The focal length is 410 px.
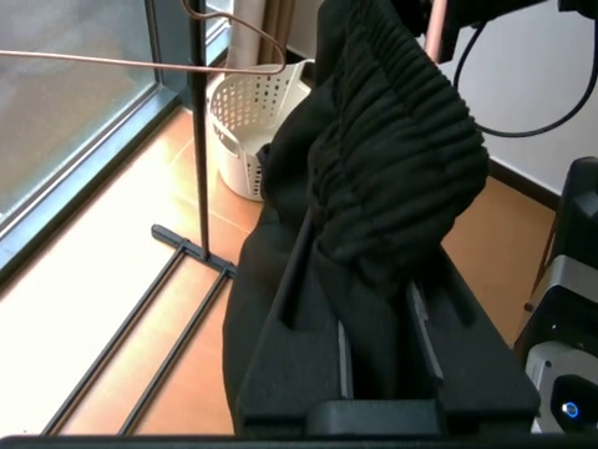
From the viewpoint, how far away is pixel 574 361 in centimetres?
45.3

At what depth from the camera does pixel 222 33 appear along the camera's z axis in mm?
1743

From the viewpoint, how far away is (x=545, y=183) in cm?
165.5

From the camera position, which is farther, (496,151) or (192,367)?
(496,151)

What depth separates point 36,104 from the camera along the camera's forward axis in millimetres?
1155

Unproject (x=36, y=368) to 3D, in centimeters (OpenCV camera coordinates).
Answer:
(-70.0, 38.7, 114.5)

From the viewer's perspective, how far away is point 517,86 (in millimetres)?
1384

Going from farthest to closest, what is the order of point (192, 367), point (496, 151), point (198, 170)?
point (496, 151) → point (192, 367) → point (198, 170)

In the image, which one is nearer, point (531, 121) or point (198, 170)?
point (198, 170)

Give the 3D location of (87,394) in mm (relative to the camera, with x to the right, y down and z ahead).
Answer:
(-562, 456, 1131)

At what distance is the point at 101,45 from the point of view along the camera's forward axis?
1257 mm

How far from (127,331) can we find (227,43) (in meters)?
1.199

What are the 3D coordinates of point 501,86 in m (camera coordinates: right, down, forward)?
(0.734, -0.500, 1.413)

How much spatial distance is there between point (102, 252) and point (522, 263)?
153.1cm

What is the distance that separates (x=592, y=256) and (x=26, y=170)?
1402 mm

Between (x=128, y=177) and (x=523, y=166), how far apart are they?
5.088 ft

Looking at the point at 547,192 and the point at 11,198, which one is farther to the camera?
the point at 547,192

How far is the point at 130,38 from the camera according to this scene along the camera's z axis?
1.350 metres

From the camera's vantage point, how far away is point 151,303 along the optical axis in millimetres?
1272

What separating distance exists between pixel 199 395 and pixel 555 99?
4.955 feet

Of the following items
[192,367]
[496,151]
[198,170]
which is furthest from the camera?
[496,151]

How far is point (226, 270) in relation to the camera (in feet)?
4.399

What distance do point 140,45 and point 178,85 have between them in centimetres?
19.9
